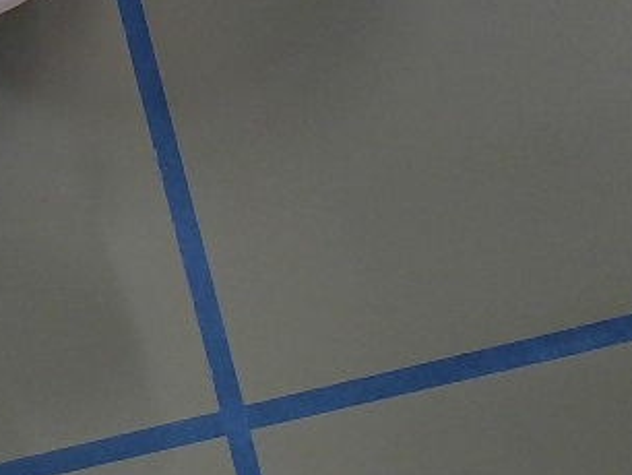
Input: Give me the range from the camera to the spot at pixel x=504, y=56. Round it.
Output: 38 centimeters
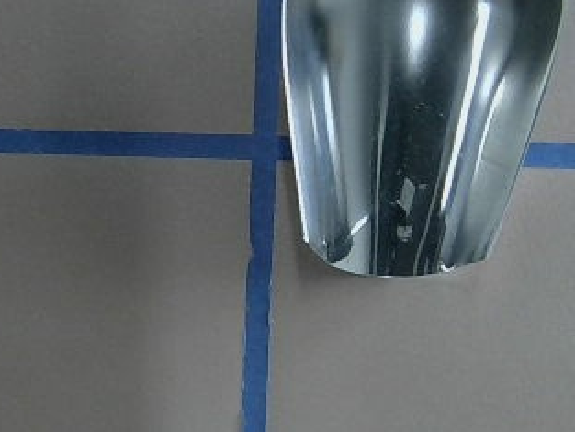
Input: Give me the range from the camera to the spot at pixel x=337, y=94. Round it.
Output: 32 centimeters
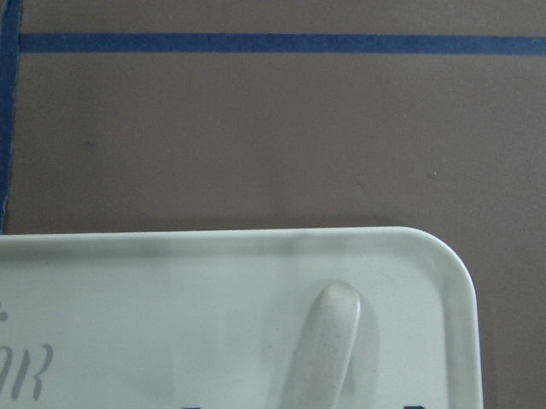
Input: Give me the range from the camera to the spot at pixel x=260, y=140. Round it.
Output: 19 centimeters
